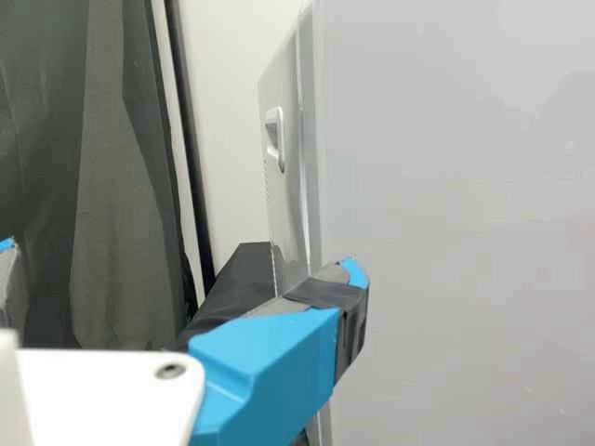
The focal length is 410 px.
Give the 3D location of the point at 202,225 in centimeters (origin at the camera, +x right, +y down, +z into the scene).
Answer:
(-22.5, 0.2, 100.3)

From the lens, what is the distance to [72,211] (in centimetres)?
70.8

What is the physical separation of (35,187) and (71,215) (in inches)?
2.66

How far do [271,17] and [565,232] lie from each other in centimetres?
85.7

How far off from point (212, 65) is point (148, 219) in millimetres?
395

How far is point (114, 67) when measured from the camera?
68.2 cm

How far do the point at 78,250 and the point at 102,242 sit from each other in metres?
0.040

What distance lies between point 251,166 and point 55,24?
0.457 metres

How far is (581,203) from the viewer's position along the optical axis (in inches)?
7.78

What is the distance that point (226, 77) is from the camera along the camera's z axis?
93.6 centimetres

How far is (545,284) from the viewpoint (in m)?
0.208

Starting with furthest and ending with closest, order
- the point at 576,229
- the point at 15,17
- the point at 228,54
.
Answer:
the point at 228,54 > the point at 15,17 > the point at 576,229

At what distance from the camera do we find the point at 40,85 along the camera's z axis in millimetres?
664

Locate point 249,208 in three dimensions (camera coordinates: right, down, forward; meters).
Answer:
(-0.111, -0.038, 1.003)

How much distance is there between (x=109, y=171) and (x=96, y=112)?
3.80 inches

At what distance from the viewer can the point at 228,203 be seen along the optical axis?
3.283ft

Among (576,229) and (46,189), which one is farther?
(46,189)

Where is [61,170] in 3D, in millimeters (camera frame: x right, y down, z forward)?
(-384, -89, 692)

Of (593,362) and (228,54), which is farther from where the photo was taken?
(228,54)

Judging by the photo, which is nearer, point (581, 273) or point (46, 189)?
point (581, 273)

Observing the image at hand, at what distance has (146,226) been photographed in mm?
753

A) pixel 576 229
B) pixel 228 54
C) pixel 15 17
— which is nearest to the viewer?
pixel 576 229

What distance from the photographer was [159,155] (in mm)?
786
